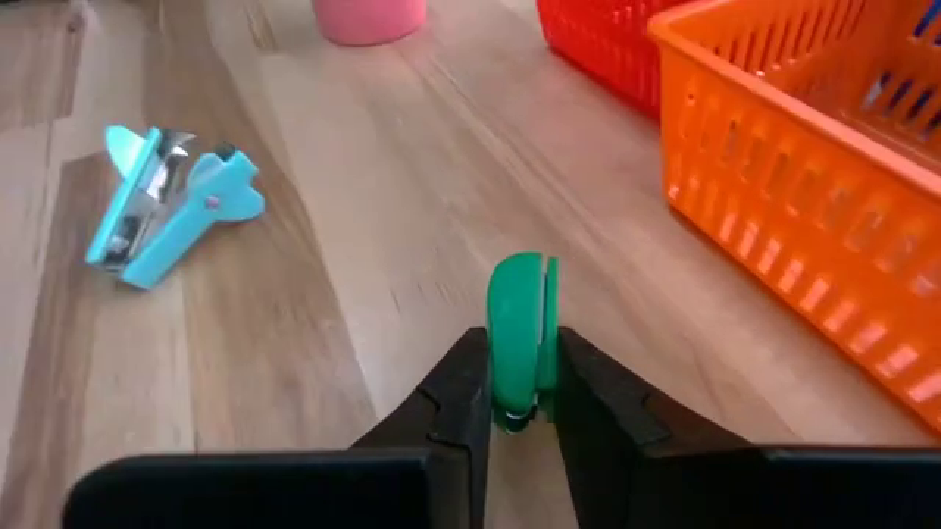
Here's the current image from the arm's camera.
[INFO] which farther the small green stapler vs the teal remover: The teal remover.
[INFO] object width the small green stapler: 0.6in.
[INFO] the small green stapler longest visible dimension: 1.5in.
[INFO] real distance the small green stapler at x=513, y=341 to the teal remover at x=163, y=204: 5.1in.
